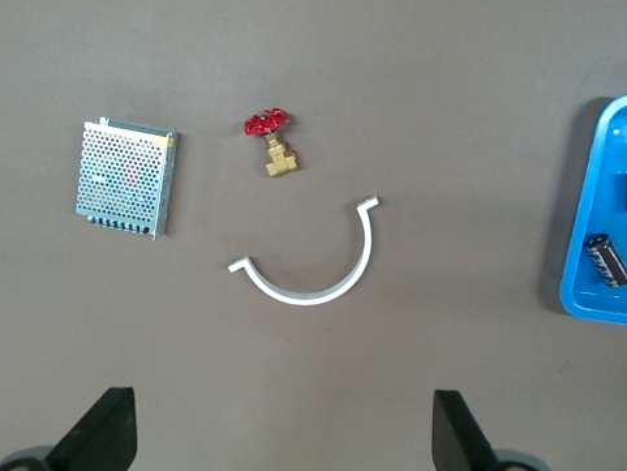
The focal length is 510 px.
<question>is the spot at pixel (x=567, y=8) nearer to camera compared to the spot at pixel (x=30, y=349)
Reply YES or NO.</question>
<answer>YES</answer>
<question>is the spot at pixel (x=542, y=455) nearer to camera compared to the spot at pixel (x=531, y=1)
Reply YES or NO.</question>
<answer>NO</answer>
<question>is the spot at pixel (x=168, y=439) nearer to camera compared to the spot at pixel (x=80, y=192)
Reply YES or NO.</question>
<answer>NO</answer>
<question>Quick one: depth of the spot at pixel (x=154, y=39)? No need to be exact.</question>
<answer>59 cm</answer>
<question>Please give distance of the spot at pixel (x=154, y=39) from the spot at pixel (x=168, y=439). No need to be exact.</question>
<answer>52 cm</answer>
